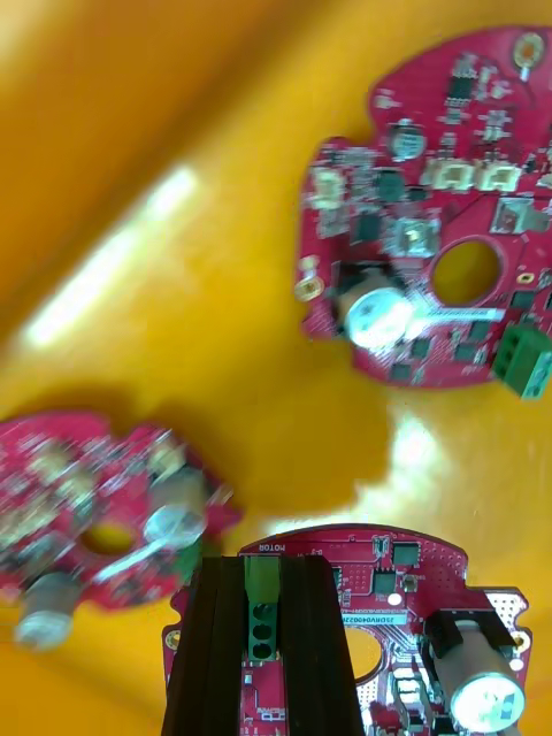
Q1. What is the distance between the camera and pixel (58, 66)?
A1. It's roughly 10.2cm from the lens.

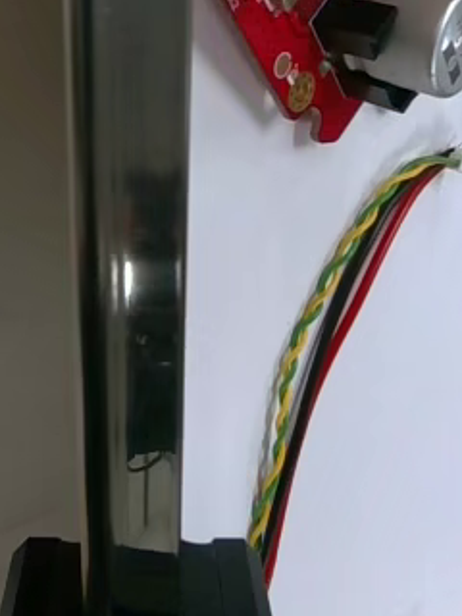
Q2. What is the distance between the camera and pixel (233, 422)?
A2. It's roughly 19.1cm from the lens.

